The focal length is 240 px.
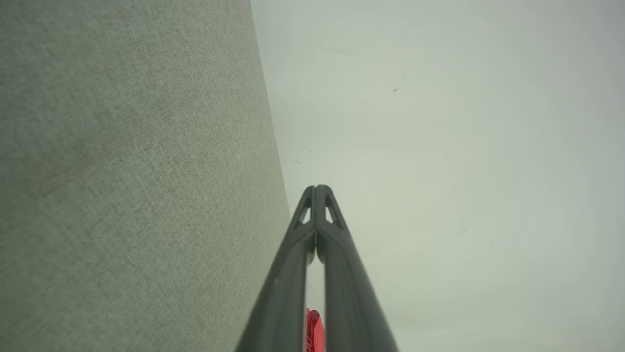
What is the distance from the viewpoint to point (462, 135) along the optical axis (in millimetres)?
522

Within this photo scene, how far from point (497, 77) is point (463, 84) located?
0.061m

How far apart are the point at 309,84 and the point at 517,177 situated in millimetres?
529

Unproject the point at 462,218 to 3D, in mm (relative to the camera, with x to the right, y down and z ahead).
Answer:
(386, 82, 614)

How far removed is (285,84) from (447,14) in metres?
0.339

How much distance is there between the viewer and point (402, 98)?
521 mm

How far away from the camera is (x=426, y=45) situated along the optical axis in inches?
18.35

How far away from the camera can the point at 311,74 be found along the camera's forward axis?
0.511m

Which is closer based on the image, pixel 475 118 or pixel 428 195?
pixel 475 118

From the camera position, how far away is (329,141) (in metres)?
0.583

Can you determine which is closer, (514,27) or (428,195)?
(514,27)

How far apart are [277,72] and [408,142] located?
334 mm

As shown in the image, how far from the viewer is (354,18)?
0.455 metres

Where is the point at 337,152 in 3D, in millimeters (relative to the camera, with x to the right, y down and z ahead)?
(59, -85, 595)

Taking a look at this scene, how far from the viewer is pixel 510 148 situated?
51.8 centimetres

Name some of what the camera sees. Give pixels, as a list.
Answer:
- red garment [315,330]

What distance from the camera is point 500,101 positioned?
0.476m

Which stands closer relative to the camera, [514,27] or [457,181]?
[514,27]
